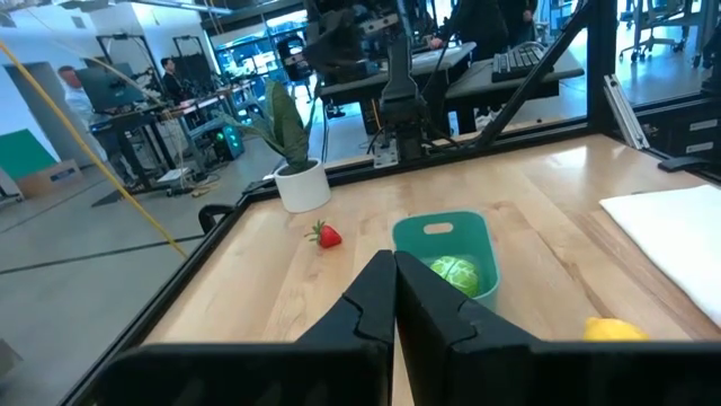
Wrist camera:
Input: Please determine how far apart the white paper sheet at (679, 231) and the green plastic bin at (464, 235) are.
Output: Around 22.1 centimetres.
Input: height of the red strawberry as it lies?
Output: Around 2.8 centimetres.
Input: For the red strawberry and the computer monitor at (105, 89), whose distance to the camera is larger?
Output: The computer monitor.
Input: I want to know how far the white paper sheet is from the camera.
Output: Around 38.0 centimetres.
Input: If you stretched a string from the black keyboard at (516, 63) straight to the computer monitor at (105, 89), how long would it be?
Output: Around 408.8 centimetres.
